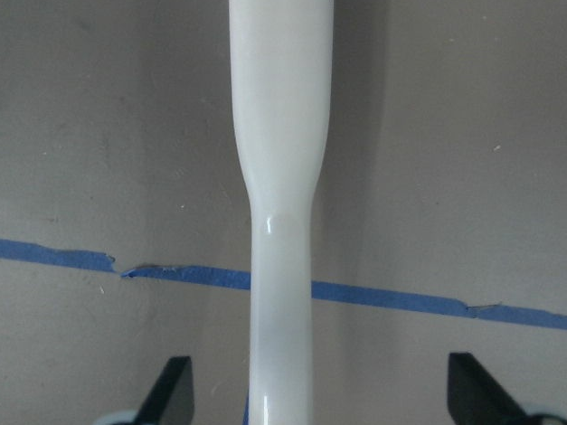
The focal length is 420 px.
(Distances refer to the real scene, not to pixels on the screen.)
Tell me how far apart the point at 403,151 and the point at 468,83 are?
0.153ft

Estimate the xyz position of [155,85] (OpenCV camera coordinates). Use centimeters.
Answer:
(-6.2, -6.1, 20.2)

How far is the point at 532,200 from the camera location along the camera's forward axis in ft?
0.724

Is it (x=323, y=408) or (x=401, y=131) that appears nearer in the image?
(x=401, y=131)

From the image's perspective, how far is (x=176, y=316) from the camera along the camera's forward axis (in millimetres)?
223

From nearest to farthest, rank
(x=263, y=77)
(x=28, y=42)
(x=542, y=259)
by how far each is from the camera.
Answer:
(x=263, y=77), (x=28, y=42), (x=542, y=259)

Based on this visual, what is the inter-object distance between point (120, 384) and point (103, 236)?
8.3 cm

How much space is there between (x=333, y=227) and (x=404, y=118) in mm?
66

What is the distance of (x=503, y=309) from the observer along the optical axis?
231 mm

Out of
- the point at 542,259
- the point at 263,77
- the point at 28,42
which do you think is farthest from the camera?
the point at 542,259

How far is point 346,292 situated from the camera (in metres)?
0.225

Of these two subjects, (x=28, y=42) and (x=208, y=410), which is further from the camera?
(x=208, y=410)

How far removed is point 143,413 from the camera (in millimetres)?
111

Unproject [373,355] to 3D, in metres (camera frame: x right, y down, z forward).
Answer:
(0.050, 0.080, 0.232)

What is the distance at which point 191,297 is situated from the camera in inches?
8.72

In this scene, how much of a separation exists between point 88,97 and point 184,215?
73 millimetres

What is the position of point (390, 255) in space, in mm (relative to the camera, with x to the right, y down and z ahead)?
(57, 23, 223)

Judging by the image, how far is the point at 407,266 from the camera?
0.735ft

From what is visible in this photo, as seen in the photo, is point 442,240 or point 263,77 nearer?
point 263,77

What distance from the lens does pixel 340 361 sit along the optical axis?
0.232 m

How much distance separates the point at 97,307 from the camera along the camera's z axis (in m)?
0.220

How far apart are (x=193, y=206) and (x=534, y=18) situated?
0.195 meters

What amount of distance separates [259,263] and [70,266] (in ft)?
0.375
